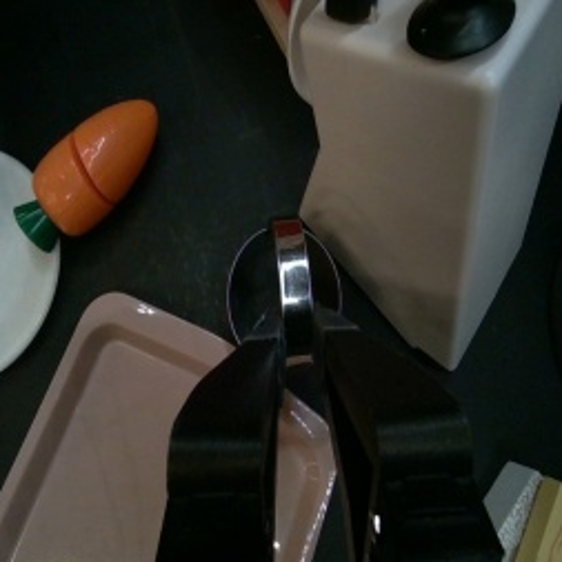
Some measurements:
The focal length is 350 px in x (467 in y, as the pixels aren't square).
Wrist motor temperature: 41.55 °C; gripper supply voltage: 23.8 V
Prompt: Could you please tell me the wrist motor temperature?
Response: It is 41.55 °C.

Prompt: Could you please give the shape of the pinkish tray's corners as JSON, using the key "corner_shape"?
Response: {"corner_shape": "rounded"}

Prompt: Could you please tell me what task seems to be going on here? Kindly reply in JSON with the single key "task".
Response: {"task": "gripping a shiny, curved metal object"}

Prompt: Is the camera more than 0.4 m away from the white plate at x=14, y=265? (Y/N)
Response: N

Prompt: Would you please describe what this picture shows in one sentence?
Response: A black gripper reaches over a dark surface holding a shiny metal object with a round outline, surrounded by a toy carrot, part of a white plate, a pinkish tray and a white block with black-handled items in it.

